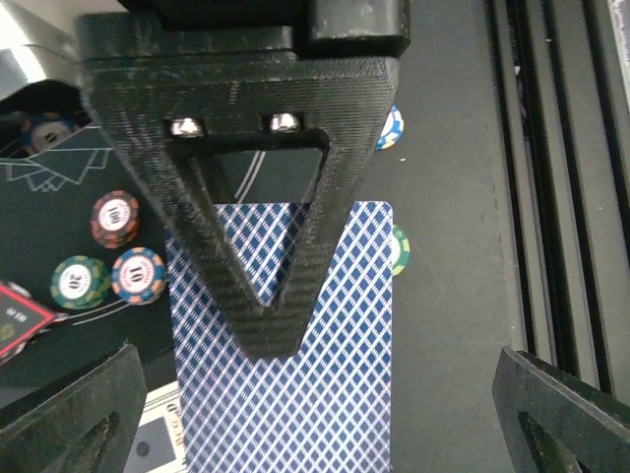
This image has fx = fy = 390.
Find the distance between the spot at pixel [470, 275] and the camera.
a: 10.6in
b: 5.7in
a
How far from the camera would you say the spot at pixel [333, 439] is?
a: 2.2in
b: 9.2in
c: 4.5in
c
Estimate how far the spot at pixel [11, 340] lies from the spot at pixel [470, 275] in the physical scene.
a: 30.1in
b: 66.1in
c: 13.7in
c
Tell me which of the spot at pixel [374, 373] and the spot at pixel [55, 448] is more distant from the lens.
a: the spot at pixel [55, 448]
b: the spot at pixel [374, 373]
b
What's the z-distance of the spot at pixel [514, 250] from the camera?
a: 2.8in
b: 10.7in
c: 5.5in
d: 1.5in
b
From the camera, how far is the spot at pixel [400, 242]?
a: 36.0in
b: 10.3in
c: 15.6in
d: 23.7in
b
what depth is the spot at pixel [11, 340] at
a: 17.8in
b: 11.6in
b
